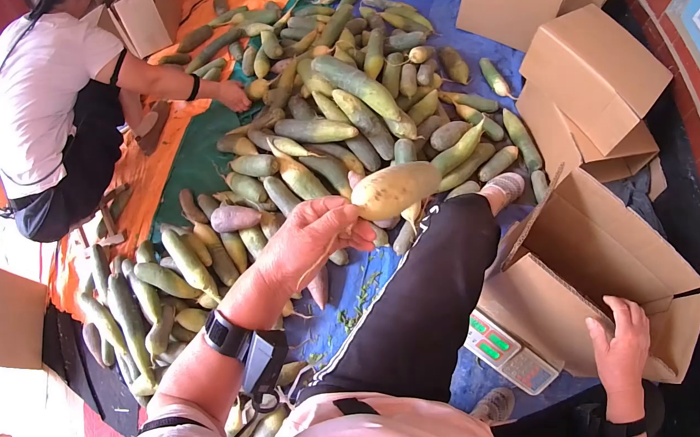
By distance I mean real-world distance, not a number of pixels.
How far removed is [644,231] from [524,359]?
0.431m

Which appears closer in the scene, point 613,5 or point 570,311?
point 570,311

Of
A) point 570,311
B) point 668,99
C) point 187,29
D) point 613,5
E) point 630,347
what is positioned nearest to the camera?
point 630,347

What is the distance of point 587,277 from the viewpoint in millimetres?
589

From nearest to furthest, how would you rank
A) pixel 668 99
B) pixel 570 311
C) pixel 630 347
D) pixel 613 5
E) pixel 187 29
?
1. pixel 630 347
2. pixel 570 311
3. pixel 668 99
4. pixel 613 5
5. pixel 187 29

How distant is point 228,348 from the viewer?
1.008ft

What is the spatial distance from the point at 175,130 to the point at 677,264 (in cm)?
140.7

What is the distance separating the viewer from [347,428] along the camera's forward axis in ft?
0.873

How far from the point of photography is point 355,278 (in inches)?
33.38

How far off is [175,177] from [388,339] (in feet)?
2.908

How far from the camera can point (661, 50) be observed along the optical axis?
65.9cm

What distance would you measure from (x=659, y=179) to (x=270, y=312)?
115.8 centimetres

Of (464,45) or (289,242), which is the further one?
(464,45)

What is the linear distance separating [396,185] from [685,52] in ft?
3.643

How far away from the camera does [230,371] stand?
0.307 metres

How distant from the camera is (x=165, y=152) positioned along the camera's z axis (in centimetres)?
104.4

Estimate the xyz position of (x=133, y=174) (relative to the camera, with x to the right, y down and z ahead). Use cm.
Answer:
(-77.4, -14.9, 102.3)

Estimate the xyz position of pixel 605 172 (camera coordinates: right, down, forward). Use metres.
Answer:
(0.790, -0.149, 0.842)

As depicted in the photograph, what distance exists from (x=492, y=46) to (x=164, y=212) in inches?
50.48

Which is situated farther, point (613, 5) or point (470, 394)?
point (613, 5)

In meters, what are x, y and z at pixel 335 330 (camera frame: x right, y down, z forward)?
(-0.041, 0.270, 0.800)

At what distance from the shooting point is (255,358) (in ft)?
0.968

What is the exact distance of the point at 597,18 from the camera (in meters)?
0.658
